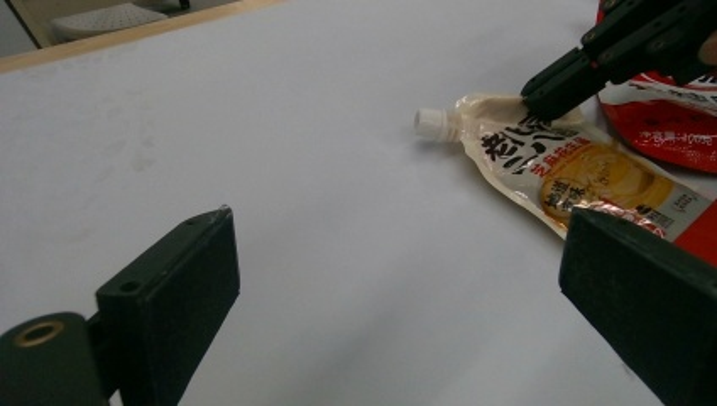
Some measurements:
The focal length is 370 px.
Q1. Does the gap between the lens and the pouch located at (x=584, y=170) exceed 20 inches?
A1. no

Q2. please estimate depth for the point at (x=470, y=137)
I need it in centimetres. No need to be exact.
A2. 23

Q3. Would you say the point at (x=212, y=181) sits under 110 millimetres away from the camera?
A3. no

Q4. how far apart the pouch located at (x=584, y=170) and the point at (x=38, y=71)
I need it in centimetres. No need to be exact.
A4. 41

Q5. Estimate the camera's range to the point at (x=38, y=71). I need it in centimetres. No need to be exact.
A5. 30

